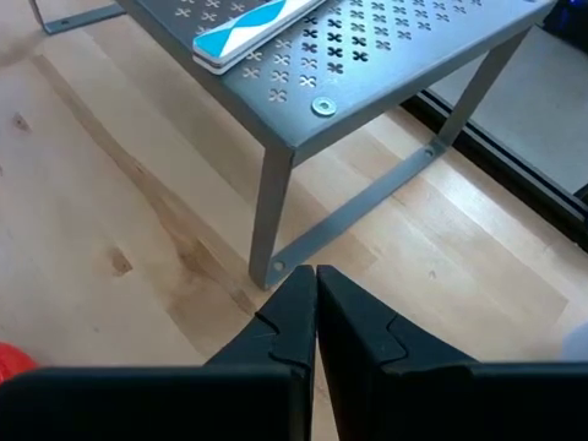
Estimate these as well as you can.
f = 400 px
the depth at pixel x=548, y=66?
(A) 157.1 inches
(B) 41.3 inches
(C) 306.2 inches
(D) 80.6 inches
D

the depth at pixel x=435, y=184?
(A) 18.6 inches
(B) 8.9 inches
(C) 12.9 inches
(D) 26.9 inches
C

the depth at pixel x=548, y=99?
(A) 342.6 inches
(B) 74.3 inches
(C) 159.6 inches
B

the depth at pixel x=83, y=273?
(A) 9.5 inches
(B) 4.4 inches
A

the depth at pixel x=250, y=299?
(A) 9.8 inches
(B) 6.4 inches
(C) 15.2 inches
A

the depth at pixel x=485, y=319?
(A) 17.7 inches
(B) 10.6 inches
B

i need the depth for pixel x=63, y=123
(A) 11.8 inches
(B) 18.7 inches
A

